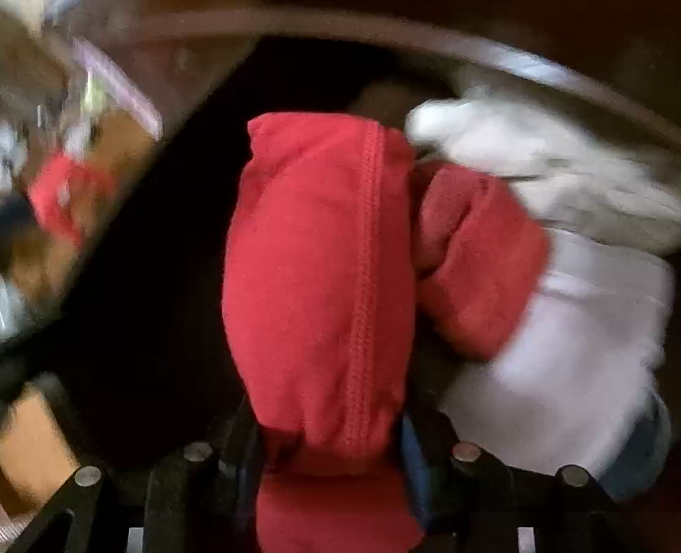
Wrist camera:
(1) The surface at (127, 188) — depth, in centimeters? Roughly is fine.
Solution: 15cm
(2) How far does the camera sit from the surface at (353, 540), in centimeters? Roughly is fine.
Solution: 9cm
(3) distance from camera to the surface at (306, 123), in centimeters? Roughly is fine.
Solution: 10cm
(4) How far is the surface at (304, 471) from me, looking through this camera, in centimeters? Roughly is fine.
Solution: 9cm
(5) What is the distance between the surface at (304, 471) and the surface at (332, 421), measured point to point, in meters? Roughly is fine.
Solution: 0.02m
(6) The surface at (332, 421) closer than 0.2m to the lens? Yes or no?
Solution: Yes
